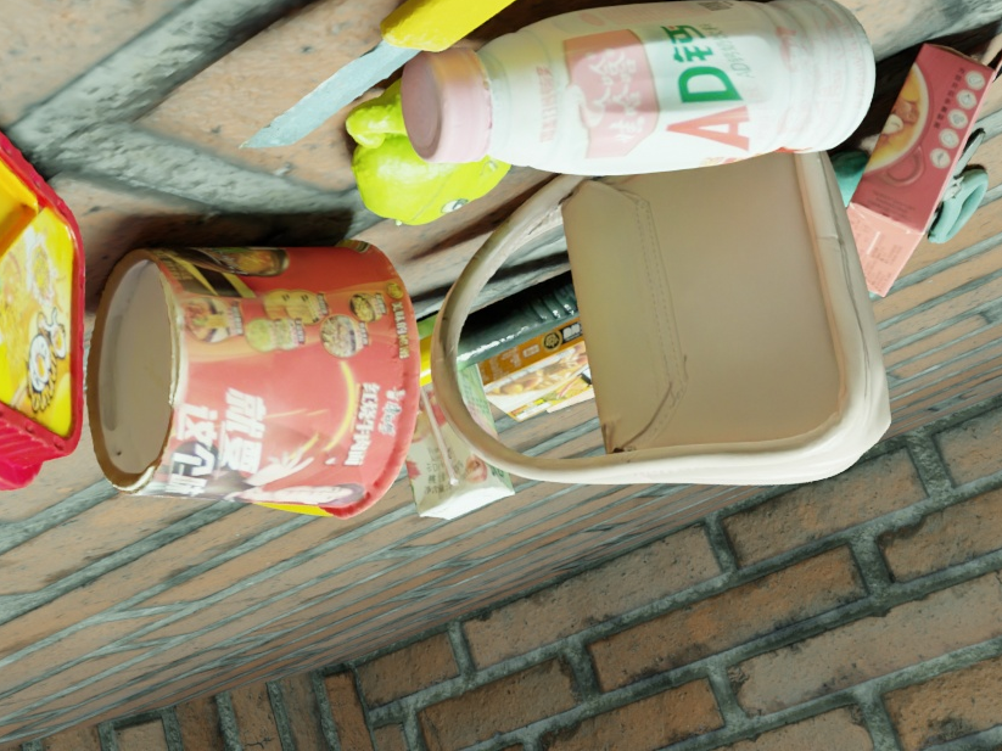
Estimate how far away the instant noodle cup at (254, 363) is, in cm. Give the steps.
Endpoints: (87, 379), (419, 379)
Actual span ≈ 15.4 cm
Span in the image = 419 - 87 = 332 px
Focal length ≈ 1120 px
Depth = focal length · actual span / span in the image = 1120 · 15.4 / 332 = 52.0 cm
